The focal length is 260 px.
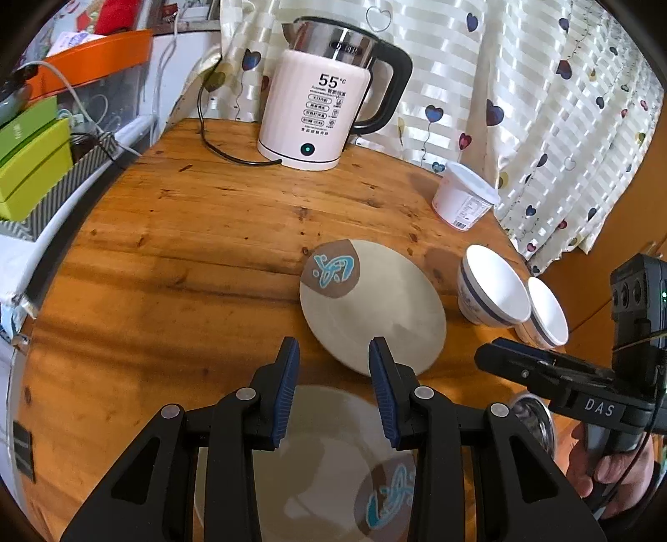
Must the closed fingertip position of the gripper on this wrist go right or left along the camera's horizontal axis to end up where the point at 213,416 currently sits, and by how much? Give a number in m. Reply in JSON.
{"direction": "left", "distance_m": 0.036}

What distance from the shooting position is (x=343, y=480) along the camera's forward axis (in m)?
0.140

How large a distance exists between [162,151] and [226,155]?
0.117 metres

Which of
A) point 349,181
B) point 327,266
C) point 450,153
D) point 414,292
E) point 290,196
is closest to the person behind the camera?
point 327,266

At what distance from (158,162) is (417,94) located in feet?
1.720

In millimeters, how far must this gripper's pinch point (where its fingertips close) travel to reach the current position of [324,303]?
86

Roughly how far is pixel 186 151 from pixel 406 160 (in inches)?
18.93

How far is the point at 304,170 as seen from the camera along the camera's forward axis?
36.6cm

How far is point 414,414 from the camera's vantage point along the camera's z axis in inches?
2.78

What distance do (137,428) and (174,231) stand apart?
18.9 cm

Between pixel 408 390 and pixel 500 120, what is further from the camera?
pixel 500 120

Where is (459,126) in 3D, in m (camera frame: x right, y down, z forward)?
(0.317, -0.377, 0.495)

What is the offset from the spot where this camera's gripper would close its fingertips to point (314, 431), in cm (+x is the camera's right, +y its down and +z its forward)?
(-1.2, 7.0, 2.3)

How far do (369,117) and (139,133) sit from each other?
1.520 ft

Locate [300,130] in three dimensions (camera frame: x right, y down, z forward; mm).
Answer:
(-44, -209, 315)

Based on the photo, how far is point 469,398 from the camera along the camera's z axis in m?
0.214

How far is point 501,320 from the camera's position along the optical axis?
0.222 m

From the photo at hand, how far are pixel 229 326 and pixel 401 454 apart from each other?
165mm

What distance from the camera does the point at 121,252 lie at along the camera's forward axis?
7.39 inches

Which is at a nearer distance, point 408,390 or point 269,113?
point 408,390

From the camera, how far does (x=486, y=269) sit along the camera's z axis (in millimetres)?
284

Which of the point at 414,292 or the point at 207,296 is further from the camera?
the point at 414,292

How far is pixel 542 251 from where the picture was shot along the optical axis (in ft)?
2.550

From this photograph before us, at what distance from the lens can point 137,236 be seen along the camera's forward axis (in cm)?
20.4

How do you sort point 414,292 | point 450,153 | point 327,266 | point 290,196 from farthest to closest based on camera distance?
point 450,153 → point 290,196 → point 414,292 → point 327,266

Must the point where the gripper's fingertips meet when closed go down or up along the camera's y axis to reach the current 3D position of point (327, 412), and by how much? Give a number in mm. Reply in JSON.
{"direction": "down", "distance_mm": 57}

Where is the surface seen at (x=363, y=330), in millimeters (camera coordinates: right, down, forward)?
(27, 45, 218)
